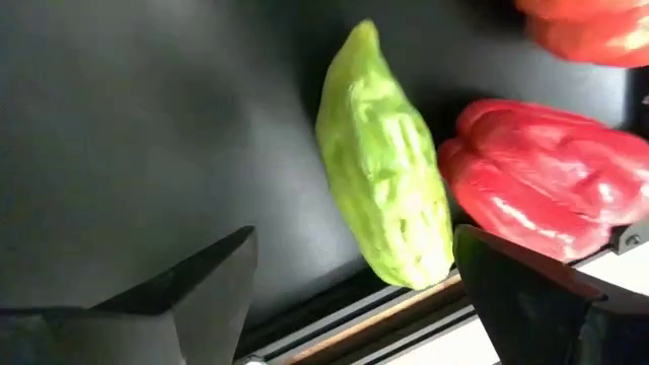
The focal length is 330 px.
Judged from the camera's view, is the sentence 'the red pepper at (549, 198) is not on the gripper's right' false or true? False
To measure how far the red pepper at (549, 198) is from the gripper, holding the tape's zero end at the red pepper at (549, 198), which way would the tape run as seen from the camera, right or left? Left
